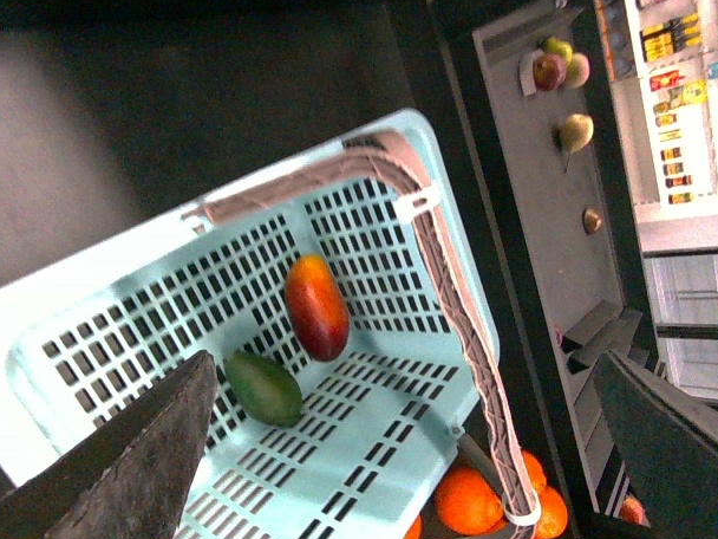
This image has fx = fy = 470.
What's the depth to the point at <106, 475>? 6.6 centimetres
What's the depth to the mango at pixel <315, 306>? 50.2 centimetres
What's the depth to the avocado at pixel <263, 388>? 44.9 centimetres
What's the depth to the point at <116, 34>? 42.5 centimetres
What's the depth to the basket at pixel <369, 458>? 41.8 centimetres
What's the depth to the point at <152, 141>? 44.2 centimetres
